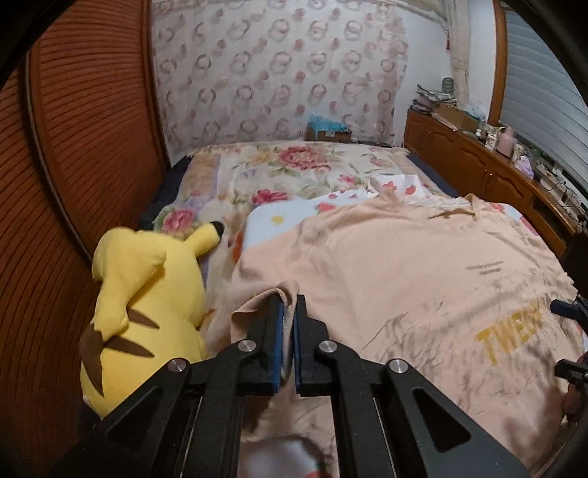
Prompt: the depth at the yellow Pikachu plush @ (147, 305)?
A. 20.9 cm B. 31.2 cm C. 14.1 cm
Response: B

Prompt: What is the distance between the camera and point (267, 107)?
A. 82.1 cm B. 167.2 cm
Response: B

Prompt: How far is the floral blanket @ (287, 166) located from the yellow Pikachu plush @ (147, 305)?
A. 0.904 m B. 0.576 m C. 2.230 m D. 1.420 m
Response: A

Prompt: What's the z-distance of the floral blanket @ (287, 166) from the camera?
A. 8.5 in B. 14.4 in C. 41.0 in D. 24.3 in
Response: C

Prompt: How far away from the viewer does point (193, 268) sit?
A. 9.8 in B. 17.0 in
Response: B

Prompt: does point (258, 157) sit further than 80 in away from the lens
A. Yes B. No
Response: B

